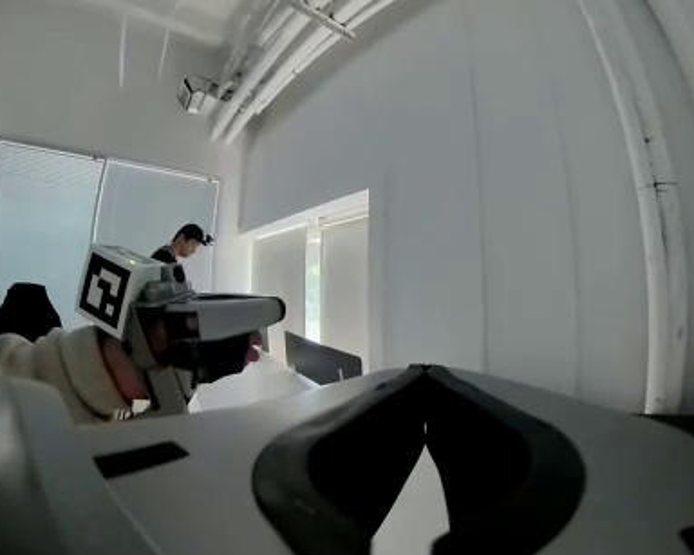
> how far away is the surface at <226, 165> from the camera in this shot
Somewhere near 2.85 meters.
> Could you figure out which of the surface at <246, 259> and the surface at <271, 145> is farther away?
That would be the surface at <246, 259>.
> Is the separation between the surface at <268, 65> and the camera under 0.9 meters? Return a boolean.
False
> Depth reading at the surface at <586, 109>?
I'd estimate 0.47 meters.
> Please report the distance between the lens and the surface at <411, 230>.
Depth: 1.03 meters.
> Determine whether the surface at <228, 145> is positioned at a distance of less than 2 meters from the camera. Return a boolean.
False
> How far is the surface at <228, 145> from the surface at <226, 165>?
Approximately 0.23 meters.
